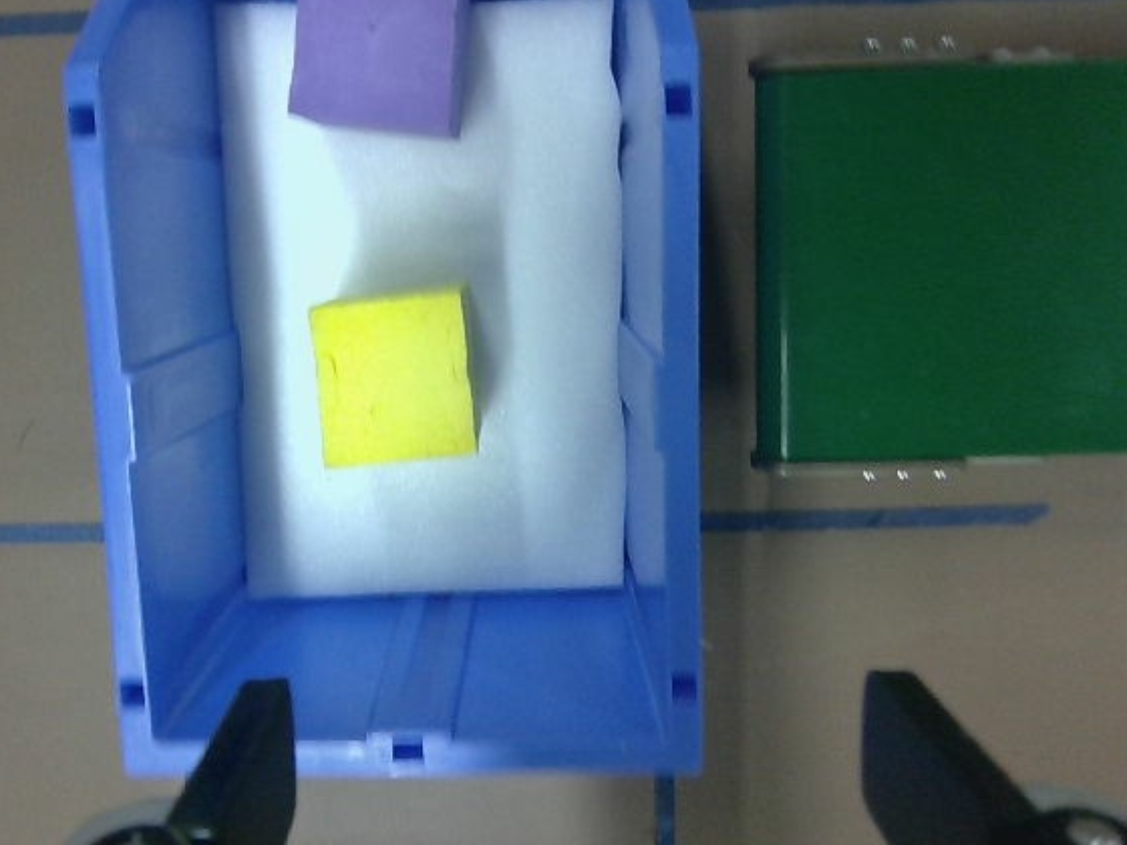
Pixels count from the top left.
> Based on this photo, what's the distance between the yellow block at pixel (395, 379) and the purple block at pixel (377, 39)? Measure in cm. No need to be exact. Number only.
13
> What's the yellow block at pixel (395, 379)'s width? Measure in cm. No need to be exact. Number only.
6
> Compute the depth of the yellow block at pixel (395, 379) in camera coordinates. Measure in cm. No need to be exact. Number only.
35
